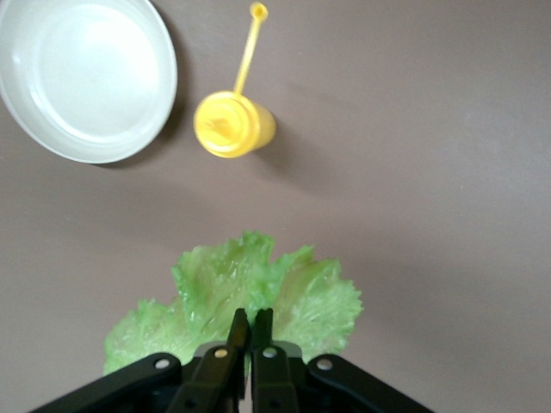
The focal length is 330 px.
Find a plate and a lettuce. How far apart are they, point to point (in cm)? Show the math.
Plate: at (89, 73), depth ~ 36.6 cm
Lettuce: at (220, 279), depth ~ 18.8 cm
Gap across the image ~ 25.9 cm
Depth gap = 36.6 - 18.8 = 17.8 cm
Straight-line distance = sqrt(gap across the image**2 + depth gap**2) = sqrt(25.9**2 + 17.8**2) = 31.4 cm
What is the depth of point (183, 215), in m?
0.402
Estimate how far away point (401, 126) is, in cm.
36.0
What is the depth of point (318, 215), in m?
0.387
